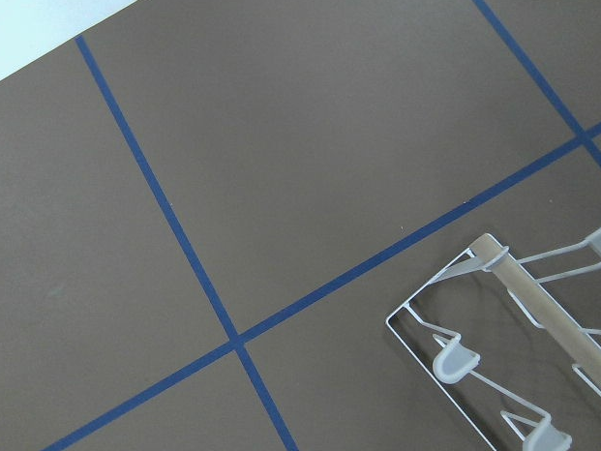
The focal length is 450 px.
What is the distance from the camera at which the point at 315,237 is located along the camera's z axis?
45.9 centimetres

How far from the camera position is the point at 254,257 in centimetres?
46.2

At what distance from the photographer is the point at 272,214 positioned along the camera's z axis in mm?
468

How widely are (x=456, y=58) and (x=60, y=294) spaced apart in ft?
1.607

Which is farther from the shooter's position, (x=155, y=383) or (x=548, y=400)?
(x=155, y=383)

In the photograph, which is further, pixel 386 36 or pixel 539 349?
pixel 386 36

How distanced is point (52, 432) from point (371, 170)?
41.9 centimetres

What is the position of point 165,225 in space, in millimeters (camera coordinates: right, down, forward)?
(-143, 1, 478)

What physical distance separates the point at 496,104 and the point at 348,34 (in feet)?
0.575

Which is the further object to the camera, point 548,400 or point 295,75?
point 295,75

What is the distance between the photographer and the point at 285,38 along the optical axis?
1.652 feet

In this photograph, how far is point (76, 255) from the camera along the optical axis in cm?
48.1

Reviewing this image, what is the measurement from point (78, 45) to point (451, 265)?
19.21 inches

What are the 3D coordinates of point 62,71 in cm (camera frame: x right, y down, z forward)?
(-27.8, -18.0, 52.4)

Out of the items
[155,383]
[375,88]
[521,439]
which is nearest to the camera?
[521,439]

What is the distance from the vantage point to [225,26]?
1.685 ft

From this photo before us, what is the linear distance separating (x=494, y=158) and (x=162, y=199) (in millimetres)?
349

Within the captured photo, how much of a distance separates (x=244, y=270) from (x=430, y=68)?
0.291m

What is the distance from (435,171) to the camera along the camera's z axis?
46.0cm

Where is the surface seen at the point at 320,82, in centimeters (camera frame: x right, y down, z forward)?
(2.2, -15.5, 49.0)

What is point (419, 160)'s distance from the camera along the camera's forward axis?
464 millimetres

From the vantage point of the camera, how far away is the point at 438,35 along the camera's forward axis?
486 mm

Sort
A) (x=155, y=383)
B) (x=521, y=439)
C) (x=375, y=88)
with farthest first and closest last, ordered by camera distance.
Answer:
(x=375, y=88)
(x=155, y=383)
(x=521, y=439)
